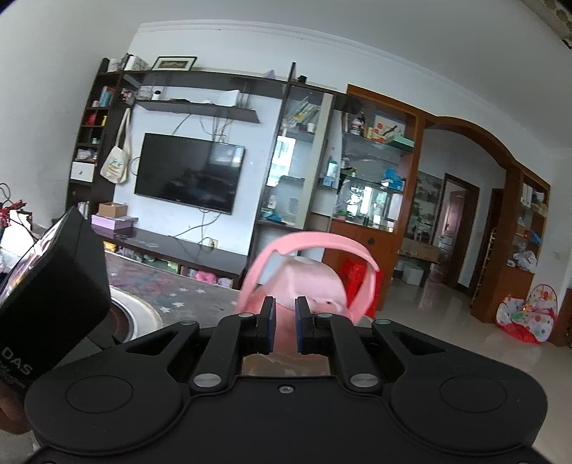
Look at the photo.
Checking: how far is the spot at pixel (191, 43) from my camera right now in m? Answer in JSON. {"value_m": 2.20}
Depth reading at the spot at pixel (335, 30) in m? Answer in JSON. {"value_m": 2.12}
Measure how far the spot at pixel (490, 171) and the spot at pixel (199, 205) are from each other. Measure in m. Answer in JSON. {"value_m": 5.13}
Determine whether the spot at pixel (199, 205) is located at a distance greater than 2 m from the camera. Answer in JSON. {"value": true}
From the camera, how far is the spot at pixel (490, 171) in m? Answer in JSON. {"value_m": 3.96}
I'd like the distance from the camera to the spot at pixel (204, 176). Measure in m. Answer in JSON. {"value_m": 2.39}
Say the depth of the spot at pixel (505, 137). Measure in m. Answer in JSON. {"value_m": 2.47}
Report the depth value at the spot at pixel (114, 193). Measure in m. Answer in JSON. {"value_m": 2.42}
